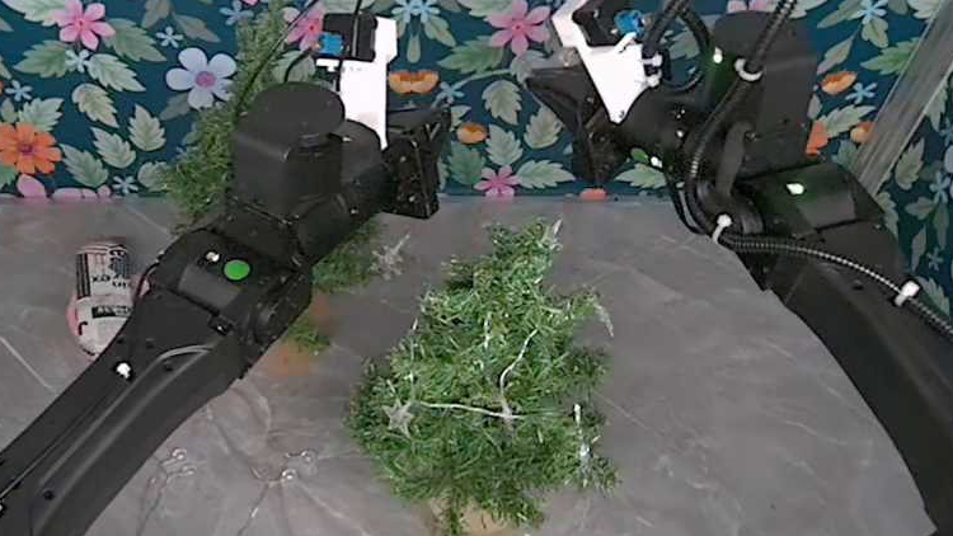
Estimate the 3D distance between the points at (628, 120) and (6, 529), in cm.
49.8
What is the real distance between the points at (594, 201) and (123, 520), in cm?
70.9
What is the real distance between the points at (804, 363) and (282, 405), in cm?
60.0
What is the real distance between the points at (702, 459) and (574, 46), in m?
0.53
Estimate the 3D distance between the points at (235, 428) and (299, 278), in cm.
47.8
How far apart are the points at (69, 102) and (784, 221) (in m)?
0.86
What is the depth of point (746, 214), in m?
0.59
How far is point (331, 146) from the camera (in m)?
0.56
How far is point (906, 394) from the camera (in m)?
0.52
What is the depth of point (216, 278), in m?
0.56
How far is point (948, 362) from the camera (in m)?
0.51
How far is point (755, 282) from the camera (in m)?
0.61
